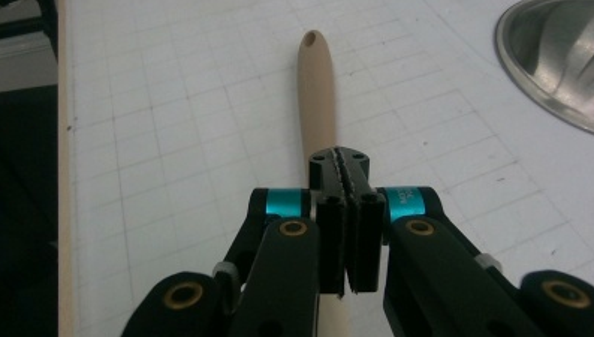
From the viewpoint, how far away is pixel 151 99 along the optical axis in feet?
0.689

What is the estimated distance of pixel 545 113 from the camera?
7.81 inches

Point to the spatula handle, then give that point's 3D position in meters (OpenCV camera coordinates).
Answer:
[317,90], at (0.013, -0.047, 0.196)

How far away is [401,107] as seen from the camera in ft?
0.665

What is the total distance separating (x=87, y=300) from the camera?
150 millimetres

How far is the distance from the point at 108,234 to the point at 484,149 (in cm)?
21.0

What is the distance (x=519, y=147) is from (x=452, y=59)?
77mm

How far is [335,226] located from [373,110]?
0.464 feet

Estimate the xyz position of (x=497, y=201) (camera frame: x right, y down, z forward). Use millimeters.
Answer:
(106, 17, 170)

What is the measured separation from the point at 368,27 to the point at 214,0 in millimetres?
126

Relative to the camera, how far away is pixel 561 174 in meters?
0.176

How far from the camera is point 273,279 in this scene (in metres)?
0.055

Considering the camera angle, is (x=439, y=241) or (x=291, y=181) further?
(x=291, y=181)

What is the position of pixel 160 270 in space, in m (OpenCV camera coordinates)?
(-0.065, 0.048, 0.156)

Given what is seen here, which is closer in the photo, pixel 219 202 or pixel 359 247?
pixel 359 247

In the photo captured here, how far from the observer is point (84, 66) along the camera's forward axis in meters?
0.228

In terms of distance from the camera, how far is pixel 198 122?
200mm

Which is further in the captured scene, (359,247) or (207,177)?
(207,177)
